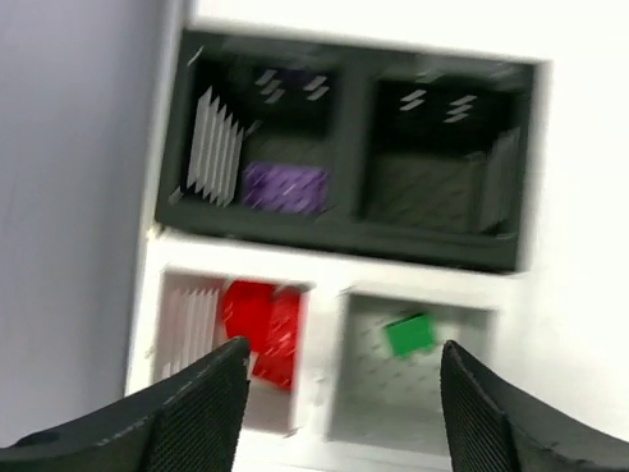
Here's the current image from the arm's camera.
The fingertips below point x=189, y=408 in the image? no
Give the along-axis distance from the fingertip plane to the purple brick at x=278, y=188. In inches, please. 7.3
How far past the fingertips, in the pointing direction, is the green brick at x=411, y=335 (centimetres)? 9.9
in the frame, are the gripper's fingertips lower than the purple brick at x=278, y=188 yes
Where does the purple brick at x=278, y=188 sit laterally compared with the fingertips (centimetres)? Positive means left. +5.4
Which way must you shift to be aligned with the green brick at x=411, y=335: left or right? right
